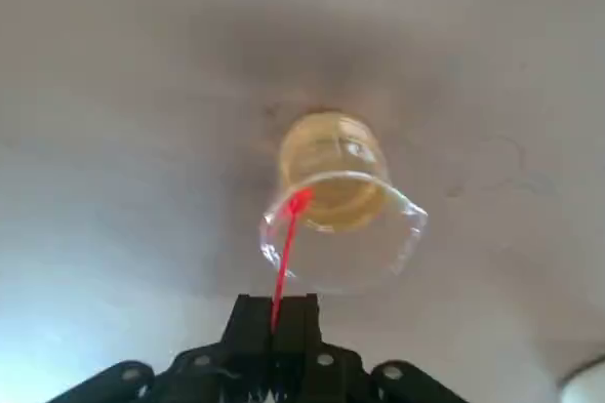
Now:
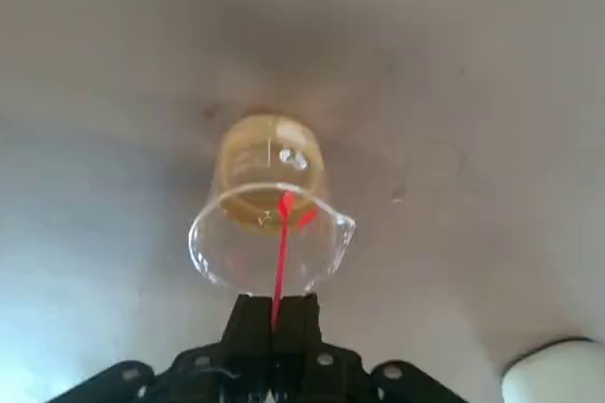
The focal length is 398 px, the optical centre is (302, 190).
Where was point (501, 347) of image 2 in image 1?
[562, 355]
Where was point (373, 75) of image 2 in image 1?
[433, 72]
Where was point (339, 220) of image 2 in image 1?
[409, 212]
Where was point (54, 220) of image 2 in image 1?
[118, 224]
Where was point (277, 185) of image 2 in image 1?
[349, 173]
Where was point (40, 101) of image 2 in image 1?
[112, 107]
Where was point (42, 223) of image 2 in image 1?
[106, 226]
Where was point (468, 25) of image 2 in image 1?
[529, 17]
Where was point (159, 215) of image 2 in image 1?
[218, 218]
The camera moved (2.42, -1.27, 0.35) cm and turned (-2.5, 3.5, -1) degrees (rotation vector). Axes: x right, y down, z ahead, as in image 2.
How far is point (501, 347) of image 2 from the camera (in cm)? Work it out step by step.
Same point in image 1: (562, 355)
Lens distortion: small
With the camera's turn undone = (562, 355) rotated by (2.5, -3.5, 1) degrees = (522, 334)
Shift in x = 522 - 501 = 21 px
Pixels from centre = 522 - 302 = 220 px
Depth = (focal length * move right - pixels from centre * move ahead) / shift = (398 * 2.42 - 220 * 0.35) / 21 = (963.16 - 77) / 21 = 886.16 / 21 = 42.2 cm
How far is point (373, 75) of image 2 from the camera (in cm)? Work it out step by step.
Same point in image 1: (433, 72)
Lens distortion: small
With the camera's turn undone = (433, 72) rotated by (2.5, -3.5, 1) degrees = (410, 57)
Shift in x = 410 - 373 = 37 px
Pixels from centre = 410 - 302 = 108 px
Depth = (focal length * move right - pixels from centre * move ahead) / shift = (398 * 2.42 - 108 * 0.35) / 37 = (963.16 - 37.8) / 37 = 925.36 / 37 = 25.0 cm
